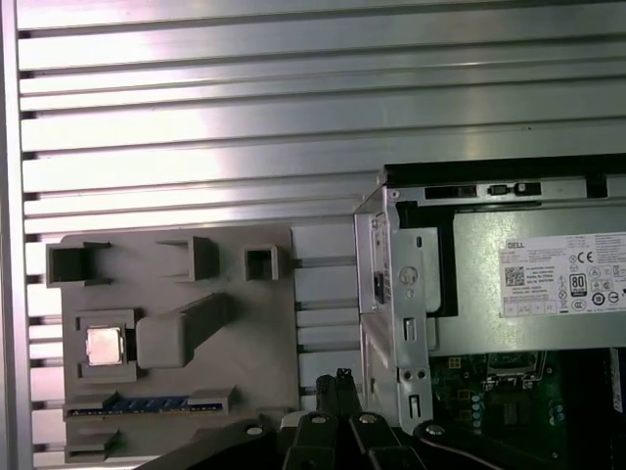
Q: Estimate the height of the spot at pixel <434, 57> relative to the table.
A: ~0.0 cm.
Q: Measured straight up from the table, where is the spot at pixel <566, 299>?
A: ~15.7 cm.
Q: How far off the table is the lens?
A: ~36.5 cm.
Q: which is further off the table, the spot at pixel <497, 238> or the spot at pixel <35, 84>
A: The spot at pixel <497, 238>.
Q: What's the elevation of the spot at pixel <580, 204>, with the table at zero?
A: ~16.0 cm.
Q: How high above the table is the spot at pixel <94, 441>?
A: ~2.0 cm.
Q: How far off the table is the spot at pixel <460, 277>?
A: ~15.8 cm.
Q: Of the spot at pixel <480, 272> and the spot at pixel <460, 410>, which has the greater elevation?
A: The spot at pixel <480, 272>.
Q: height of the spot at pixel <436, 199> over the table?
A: ~16.7 cm.
